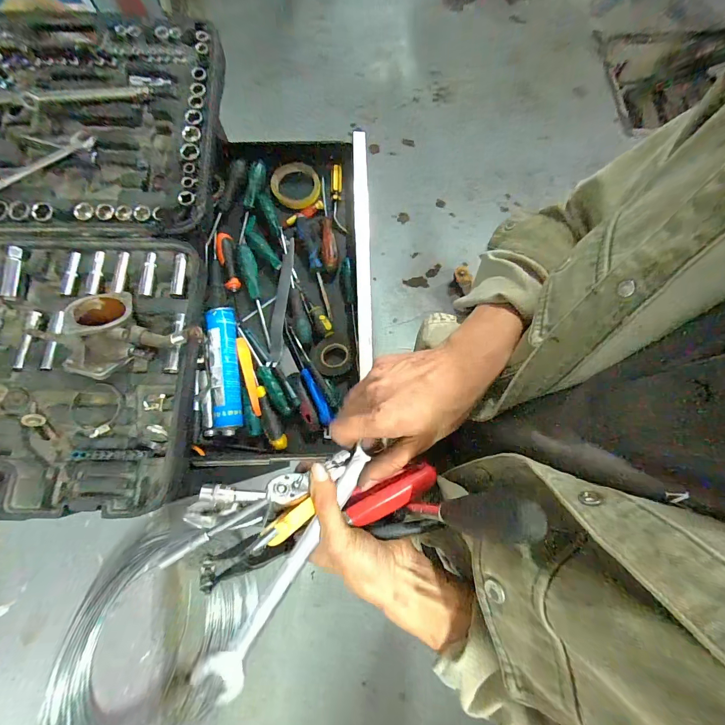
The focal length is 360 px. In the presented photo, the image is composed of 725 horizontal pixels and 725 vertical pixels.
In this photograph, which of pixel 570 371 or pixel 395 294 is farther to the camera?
pixel 395 294

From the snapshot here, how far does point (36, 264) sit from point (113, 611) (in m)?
1.149

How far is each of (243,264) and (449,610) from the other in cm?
61.0

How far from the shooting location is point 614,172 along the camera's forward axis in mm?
326

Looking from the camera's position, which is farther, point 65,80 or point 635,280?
point 65,80

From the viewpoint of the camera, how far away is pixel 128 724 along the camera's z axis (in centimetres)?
105.1

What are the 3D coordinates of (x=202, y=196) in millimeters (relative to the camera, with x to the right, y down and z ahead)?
(-235, -242, 525)

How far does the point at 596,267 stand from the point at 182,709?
1784mm

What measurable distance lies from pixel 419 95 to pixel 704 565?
2.383m

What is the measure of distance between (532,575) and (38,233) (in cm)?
69.2

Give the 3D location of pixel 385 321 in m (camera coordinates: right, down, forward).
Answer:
(0.101, -0.182, 1.584)

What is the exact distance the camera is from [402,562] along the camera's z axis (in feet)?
1.020

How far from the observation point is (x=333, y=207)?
2.323 feet

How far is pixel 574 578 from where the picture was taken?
0.613 ft

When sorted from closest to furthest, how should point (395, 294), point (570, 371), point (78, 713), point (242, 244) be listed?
point (570, 371) → point (242, 244) → point (78, 713) → point (395, 294)

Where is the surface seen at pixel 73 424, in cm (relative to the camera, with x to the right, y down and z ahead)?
(-35.8, 7.7, 44.1)

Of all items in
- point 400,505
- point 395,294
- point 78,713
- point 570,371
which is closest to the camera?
point 570,371

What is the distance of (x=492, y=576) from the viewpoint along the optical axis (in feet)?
0.743

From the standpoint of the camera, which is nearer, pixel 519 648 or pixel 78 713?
pixel 519 648

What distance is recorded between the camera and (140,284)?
0.506 meters

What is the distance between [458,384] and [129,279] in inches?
18.93

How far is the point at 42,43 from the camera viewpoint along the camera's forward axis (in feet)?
1.826

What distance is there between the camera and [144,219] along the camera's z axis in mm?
503
